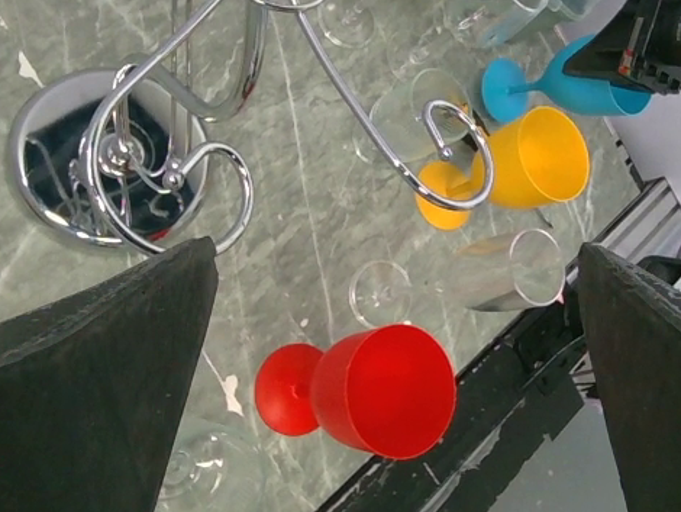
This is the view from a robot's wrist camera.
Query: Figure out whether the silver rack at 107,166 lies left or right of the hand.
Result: left
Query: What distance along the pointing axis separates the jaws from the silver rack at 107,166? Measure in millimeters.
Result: 218
